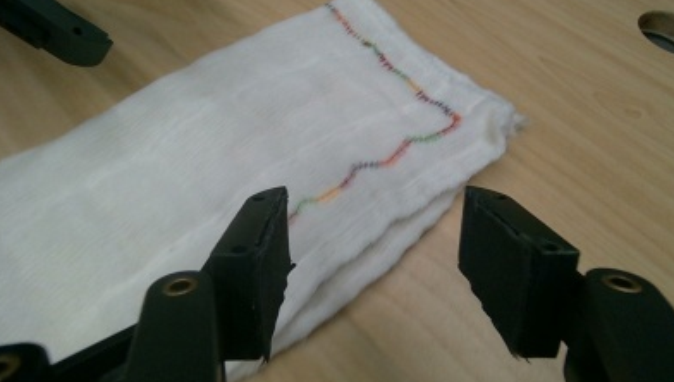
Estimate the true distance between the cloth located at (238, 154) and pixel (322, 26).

3.9 inches

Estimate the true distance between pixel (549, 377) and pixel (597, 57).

8.1 inches

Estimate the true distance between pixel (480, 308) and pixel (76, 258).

6.6 inches

